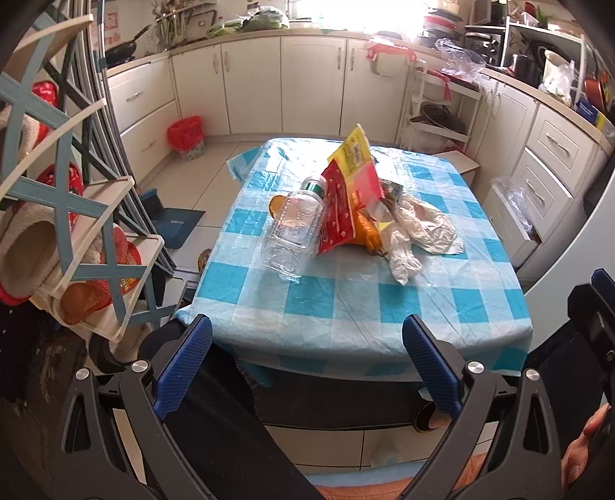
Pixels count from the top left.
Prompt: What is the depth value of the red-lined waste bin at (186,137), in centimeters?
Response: Roughly 122.3 centimeters.

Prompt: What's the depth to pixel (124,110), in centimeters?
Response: It's roughly 79.6 centimeters from the lens.

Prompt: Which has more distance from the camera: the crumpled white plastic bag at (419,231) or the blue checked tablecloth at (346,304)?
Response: The crumpled white plastic bag lies farther out.

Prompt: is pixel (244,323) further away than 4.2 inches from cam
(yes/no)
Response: Yes.

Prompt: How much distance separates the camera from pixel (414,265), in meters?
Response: About 0.296 meters from the camera.

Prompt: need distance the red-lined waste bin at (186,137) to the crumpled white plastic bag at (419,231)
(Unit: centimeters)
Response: approx 144.8 centimeters

